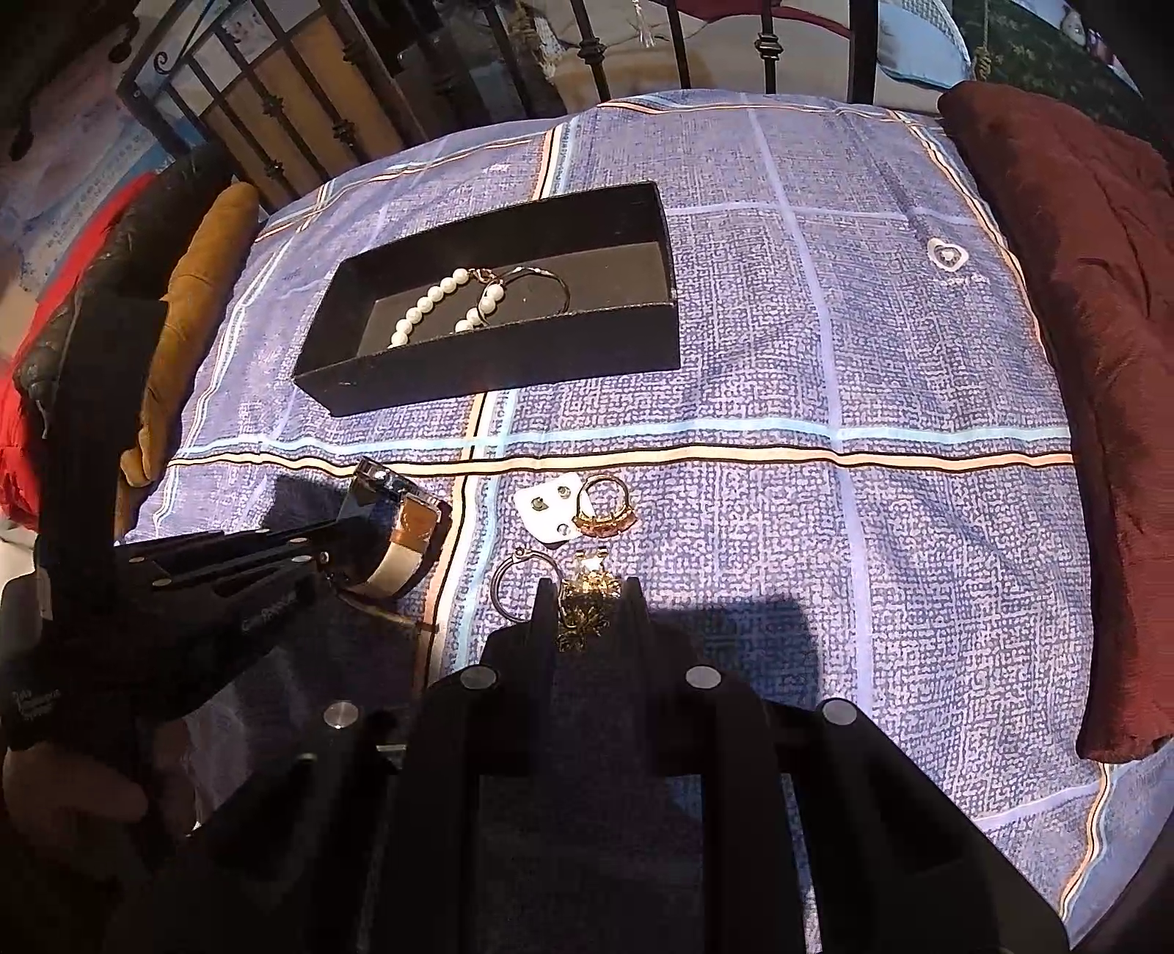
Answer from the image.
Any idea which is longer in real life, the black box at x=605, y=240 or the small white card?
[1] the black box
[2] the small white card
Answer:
1
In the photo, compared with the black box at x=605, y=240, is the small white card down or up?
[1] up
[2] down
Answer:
2
